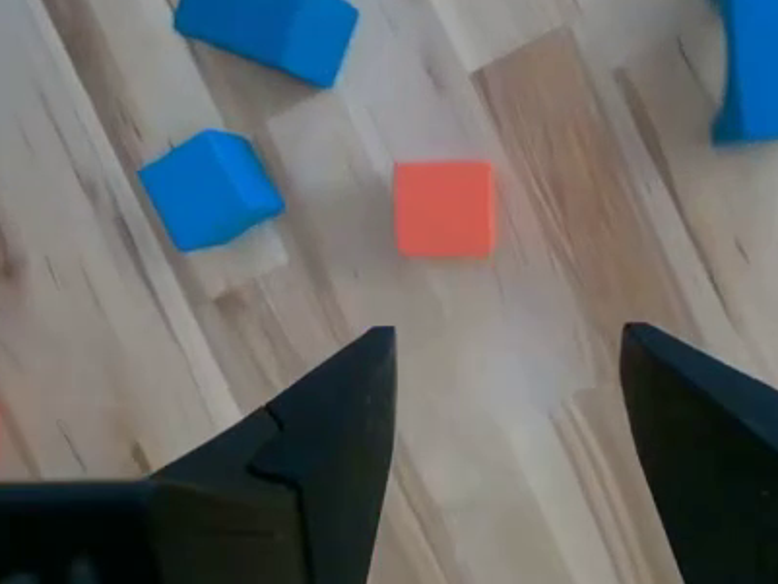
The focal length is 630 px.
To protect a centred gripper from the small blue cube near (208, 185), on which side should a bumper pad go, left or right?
Left.
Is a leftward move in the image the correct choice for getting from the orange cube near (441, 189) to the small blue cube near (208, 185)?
Yes.
